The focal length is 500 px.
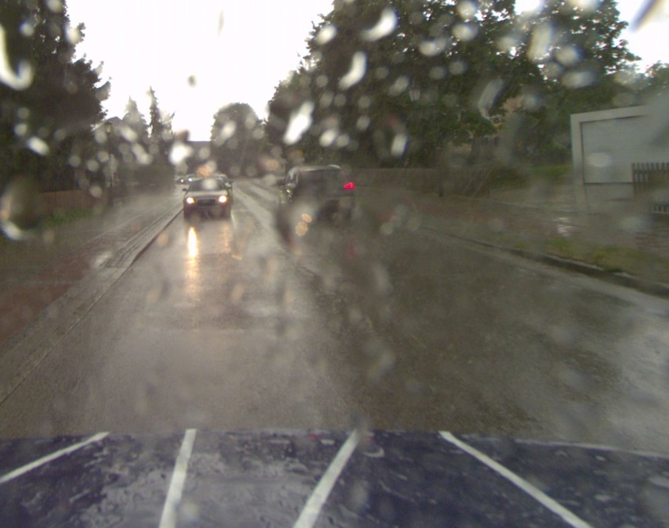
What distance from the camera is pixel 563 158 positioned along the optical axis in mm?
33744

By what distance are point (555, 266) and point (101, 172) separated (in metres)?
17.6

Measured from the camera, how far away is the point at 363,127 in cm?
2836

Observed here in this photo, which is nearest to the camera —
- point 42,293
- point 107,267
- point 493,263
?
point 42,293

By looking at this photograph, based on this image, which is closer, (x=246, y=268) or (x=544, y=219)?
(x=246, y=268)

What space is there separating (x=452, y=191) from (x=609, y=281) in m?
12.5

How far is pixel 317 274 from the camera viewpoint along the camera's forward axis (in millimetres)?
8200

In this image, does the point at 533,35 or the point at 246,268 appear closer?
the point at 246,268

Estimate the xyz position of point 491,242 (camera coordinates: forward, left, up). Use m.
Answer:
(11.10, -2.82, 0.50)

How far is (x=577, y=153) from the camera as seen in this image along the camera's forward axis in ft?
67.8

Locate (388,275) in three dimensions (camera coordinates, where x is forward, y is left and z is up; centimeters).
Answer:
(831, -68, -14)

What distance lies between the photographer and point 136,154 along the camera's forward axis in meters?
42.8

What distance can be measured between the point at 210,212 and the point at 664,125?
580 inches

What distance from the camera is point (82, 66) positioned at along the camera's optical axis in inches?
604

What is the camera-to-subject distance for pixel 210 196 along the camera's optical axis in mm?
16913

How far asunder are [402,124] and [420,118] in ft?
17.5

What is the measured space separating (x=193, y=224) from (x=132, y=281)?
27.2 feet

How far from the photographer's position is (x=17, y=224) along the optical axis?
35.9ft

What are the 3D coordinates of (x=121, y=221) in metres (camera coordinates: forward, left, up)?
(15.72, 7.24, 1.30)

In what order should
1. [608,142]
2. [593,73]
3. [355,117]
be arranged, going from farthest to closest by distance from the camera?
[355,117]
[593,73]
[608,142]

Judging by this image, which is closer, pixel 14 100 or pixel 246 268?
pixel 246 268

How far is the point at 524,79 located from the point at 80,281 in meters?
23.7

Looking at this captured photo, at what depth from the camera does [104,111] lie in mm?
14571
